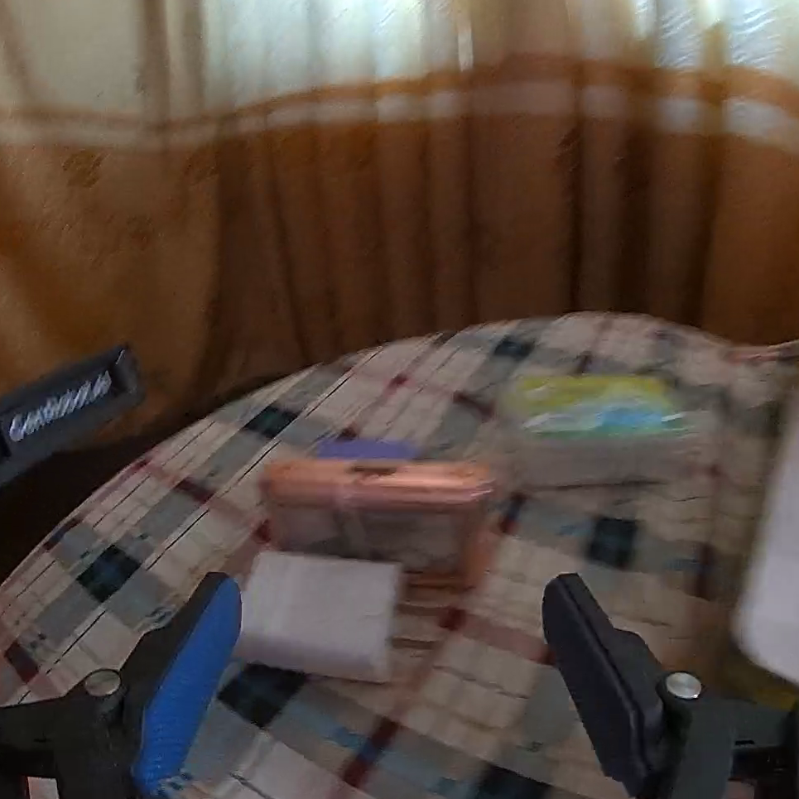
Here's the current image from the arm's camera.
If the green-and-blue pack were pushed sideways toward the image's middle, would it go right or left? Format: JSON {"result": "left"}
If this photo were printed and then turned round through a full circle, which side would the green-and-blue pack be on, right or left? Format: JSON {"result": "right"}
